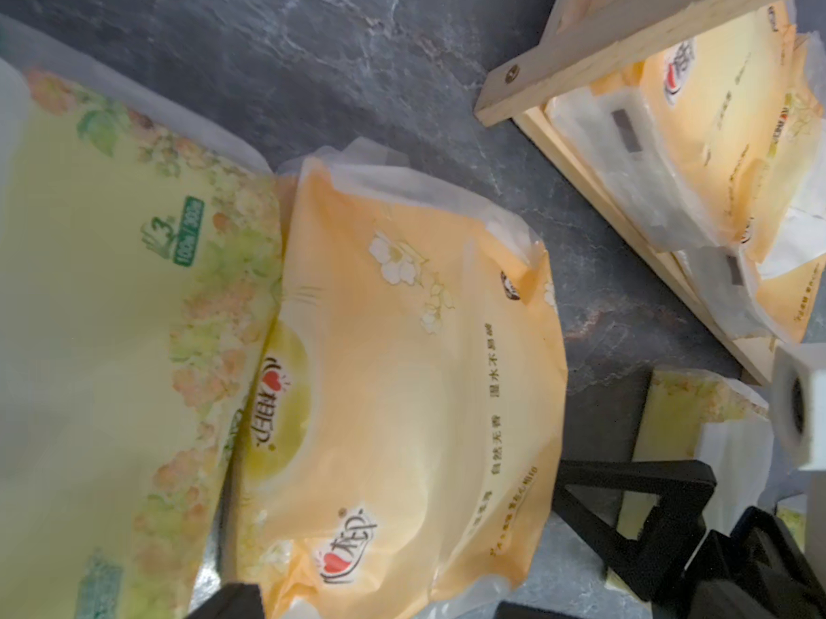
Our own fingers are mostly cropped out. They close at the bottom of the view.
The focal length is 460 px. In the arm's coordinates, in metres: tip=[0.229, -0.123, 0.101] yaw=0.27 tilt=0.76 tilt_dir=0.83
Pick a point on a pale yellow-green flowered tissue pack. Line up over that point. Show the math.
Pale yellow-green flowered tissue pack: pixel (56, 369)
Going straight down, the gripper lands at: (370, 527)
Error right in the picture ≈ -0.064 m
Error up in the picture ≈ 0.047 m
Picture right, in the arm's axes = (cos(yaw), sin(yaw)) = (cos(0.27), sin(0.27)) = (0.964, 0.267)
Picture up, in the arm's axes = (-sin(yaw), cos(yaw)) = (-0.267, 0.964)
Move = error right × picture right + error up × picture up = -0.064 × (0.964, 0.267) + 0.047 × (-0.267, 0.964) = (-0.074, 0.028) m
New position = tip + move = (0.229, -0.123) + (-0.074, 0.028) = (0.155, -0.095) m
Length of the move = √((-0.074)² + 0.028²) = 0.079 m
Lined up before the move (within 0.02 m)? 0.079 ≥ 0.02, so no
